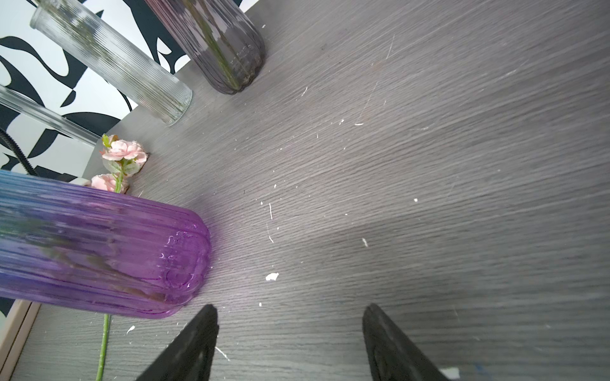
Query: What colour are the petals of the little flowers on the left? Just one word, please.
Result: Pink
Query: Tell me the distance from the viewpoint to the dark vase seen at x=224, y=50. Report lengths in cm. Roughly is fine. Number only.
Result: 26
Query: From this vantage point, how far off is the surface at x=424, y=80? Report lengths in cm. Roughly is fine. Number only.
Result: 16
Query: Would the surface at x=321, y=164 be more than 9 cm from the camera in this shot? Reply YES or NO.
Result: YES
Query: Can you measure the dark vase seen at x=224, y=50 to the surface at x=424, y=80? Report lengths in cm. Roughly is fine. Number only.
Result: 23
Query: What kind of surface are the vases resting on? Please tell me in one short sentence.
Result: They are on a grey surface with a wood-grain look.
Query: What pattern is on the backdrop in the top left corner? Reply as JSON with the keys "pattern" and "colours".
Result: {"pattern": "bold curvy abstract shapes", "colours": ["black", "white"]}
